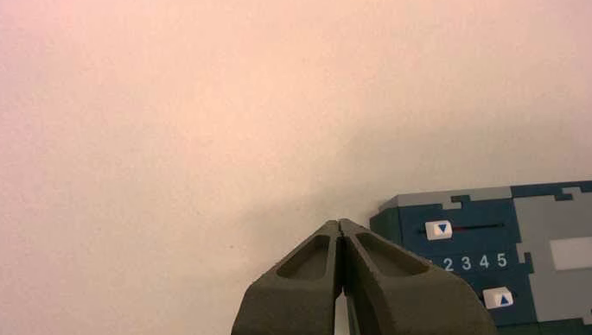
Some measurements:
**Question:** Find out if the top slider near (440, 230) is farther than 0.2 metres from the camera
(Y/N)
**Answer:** Y

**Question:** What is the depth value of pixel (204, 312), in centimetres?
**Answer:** 36.7

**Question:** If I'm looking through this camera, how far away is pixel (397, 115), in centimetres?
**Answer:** 41.7

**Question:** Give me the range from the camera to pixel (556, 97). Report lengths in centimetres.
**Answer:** 42.1

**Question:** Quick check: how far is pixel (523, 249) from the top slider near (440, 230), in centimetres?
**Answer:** 7.4

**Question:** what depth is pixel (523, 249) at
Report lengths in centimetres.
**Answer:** 29.6

